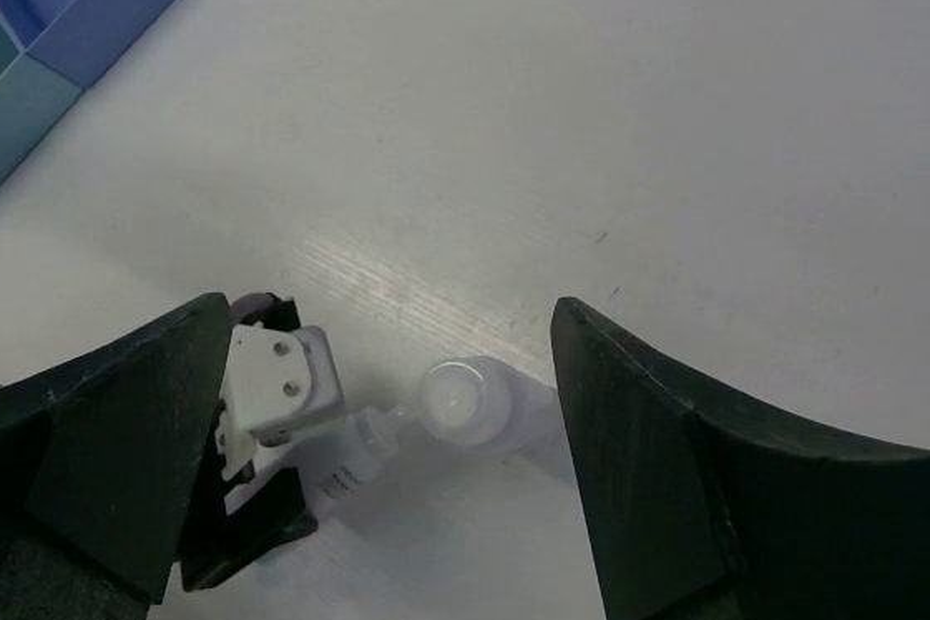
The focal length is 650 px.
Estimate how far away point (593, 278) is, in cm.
40.7
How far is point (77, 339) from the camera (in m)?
0.543
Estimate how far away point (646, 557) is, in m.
0.089
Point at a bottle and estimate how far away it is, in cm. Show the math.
Position in the image: (485, 408)
Opposite edges: (489, 358), (489, 452)
Span in the image = 452 - 358 = 94 px
Physical span: about 4.0 cm
Depth = focal length * physical span / span in the image = 650 * 4.0 / 94 = 27.7 cm
